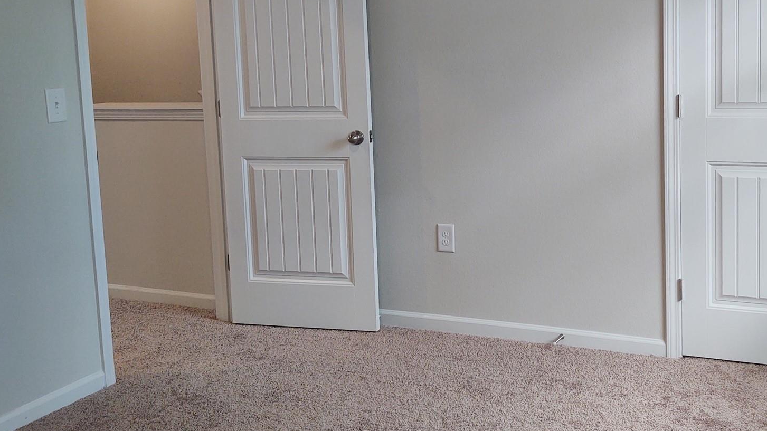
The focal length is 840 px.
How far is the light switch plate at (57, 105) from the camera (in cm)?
318.1
